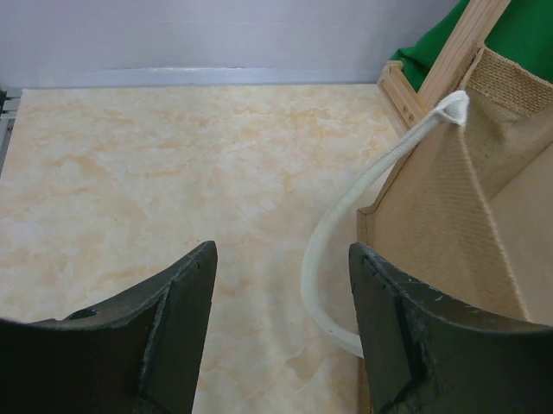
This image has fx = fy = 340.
which way to slide the pale strap handle seen at [452, 109] so it lines up with the gripper, left or right in the photo?
Left.
For the pale strap handle seen at [452, 109] to reach the canvas bag seen at [458, 216], which vertical direction in the image does it need to move?
Down.
From the camera's perspective, does the canvas bag seen at [458, 216] sit right or left of the hand?
Right.
Would the fingertips end up beyond the canvas bag seen at [458, 216] if the gripper moved forward exactly 0.019m? True or false?
False.
Can you tell me whether moving the gripper 0.2m forward would leave its fingertips short of the pale strap handle seen at [452, 109]? True or false?
False.
